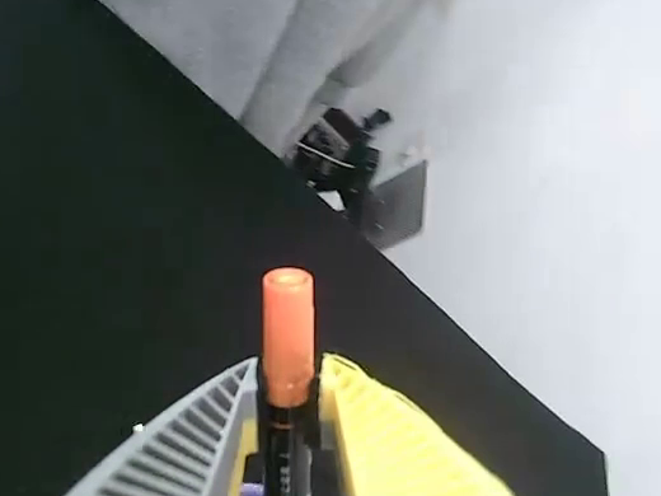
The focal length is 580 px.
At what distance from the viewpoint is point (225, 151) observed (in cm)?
45.7

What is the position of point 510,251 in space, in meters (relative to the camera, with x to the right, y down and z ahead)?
(0.311, 0.005, 1.015)

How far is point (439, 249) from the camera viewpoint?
44.80 inches

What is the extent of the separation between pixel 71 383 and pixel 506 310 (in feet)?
2.533

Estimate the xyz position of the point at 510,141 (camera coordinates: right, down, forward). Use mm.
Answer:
(359, -212, 1161)

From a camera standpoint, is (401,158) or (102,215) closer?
(102,215)

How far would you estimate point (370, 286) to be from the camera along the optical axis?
0.535 metres

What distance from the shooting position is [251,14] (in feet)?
1.368

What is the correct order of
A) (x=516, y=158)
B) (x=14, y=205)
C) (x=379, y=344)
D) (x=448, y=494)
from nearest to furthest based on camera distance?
(x=448, y=494) → (x=14, y=205) → (x=379, y=344) → (x=516, y=158)

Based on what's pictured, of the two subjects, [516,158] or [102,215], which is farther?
[516,158]

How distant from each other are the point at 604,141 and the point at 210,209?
0.813m

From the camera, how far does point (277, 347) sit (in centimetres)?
12.4

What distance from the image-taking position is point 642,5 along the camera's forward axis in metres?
1.101

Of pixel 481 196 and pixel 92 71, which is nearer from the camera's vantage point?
pixel 92 71

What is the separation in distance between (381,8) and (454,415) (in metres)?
0.374

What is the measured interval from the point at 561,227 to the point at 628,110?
24.0 cm

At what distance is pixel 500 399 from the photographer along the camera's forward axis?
24.75 inches

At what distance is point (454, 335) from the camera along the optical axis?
60.9cm

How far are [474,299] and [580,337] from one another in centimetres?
20.3

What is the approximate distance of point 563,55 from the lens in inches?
46.63

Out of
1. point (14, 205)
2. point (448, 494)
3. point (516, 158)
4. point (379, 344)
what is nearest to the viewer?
point (448, 494)

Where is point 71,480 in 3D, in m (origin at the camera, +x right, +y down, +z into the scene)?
(-0.132, 0.118, 0.298)

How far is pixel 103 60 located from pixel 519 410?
21.25 inches
